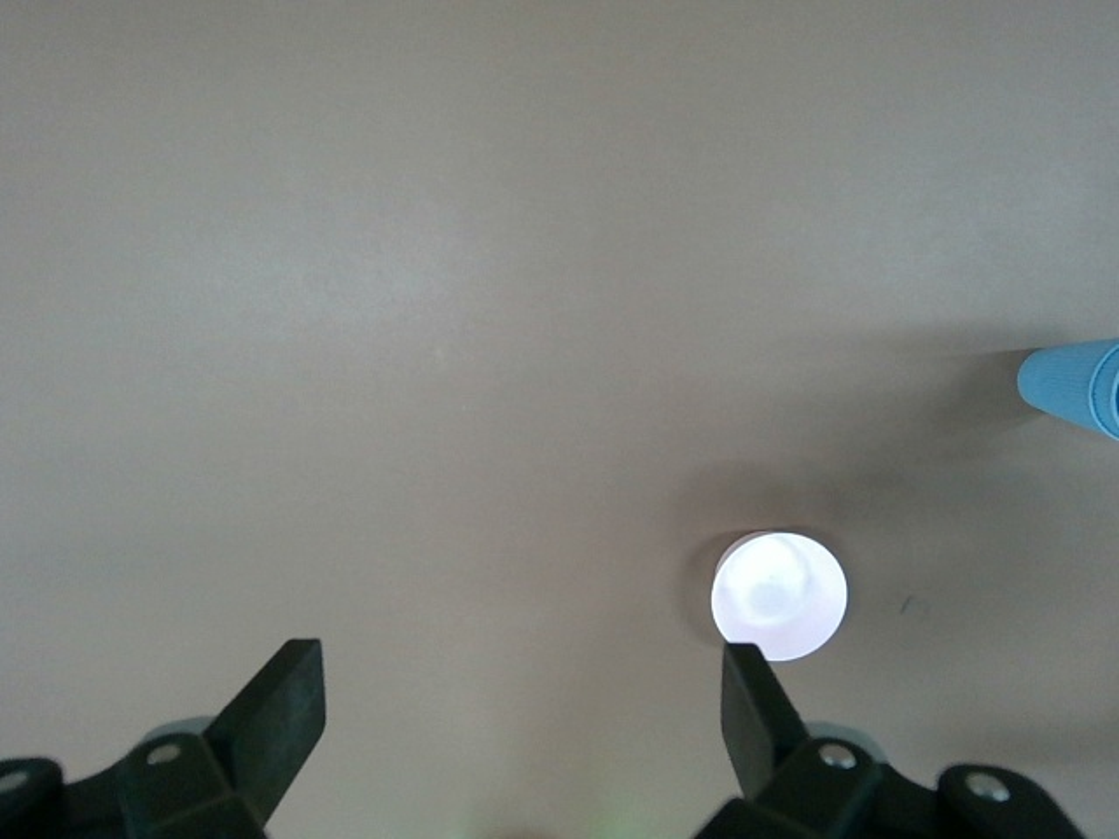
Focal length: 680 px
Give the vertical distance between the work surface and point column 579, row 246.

0 inches.

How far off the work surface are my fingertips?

18 inches.

